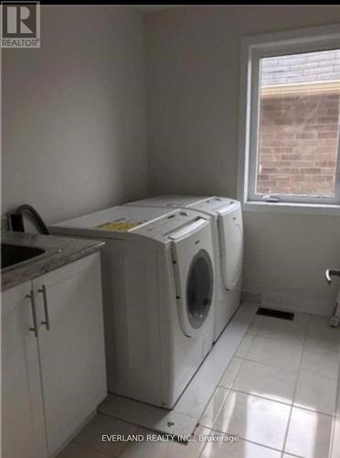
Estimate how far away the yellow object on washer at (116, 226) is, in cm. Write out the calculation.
Endpoints: (97, 226), (139, 225)
True size ≈ 20.8 cm
Size in pixels = √((139 - 97)² + (226 - 225)²) = 42 px
Focal length ≈ 340 px
Distance from the camera = focal length · true size / size in pixels = 340 · 20.8 / 42 = 168.4 cm
